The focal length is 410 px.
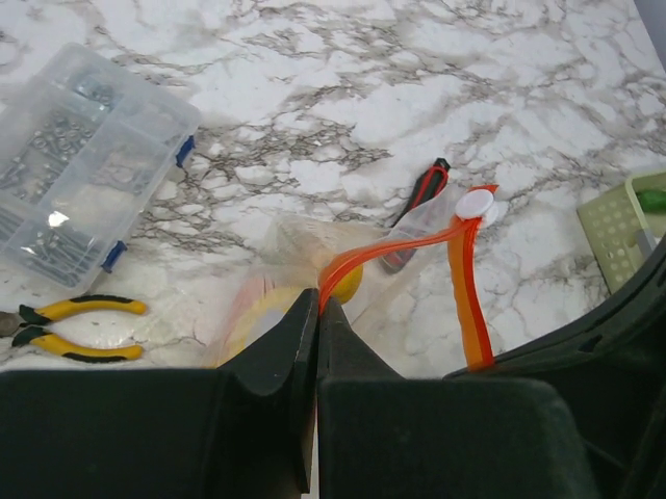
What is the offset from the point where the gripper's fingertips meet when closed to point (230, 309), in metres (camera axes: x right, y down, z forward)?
(-0.094, 0.034, 0.240)

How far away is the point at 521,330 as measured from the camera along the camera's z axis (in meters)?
0.473

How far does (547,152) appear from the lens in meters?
0.559

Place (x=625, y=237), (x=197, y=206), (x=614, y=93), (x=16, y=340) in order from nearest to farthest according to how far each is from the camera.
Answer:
(x=16, y=340), (x=197, y=206), (x=625, y=237), (x=614, y=93)

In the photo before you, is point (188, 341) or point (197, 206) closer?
point (188, 341)

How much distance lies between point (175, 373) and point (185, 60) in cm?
49.3

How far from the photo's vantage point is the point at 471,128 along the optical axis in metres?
0.532

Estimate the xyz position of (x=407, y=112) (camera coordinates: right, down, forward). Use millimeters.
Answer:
(90, -178, 510)

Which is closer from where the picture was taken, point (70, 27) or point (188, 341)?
point (188, 341)

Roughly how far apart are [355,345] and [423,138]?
0.456 m

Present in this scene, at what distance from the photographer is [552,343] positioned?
0.167 m

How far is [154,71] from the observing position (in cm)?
43.1

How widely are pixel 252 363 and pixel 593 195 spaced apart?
24.28 inches

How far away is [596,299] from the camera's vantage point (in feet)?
1.687

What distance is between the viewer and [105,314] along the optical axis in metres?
0.359

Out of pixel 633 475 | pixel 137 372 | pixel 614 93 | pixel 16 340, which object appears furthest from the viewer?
pixel 614 93

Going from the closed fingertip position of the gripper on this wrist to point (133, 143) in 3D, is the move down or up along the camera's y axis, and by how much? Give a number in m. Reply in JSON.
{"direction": "up", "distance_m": 0.119}

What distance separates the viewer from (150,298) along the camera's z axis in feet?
1.222

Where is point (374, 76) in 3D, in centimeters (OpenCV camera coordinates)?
(4.8, -22.4, 51.1)

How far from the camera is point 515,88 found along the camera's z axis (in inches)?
22.59

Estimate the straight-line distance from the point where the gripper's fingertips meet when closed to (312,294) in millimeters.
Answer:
12

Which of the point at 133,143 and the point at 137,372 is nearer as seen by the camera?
the point at 137,372

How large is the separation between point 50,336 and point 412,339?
0.333 m

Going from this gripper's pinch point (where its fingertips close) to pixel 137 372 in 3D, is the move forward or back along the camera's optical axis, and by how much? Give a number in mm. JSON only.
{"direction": "back", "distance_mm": 116}

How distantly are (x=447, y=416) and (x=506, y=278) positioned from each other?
0.495 m

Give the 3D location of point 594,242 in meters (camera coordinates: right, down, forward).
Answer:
(0.338, -0.015, 0.527)

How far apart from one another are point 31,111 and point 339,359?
0.421m
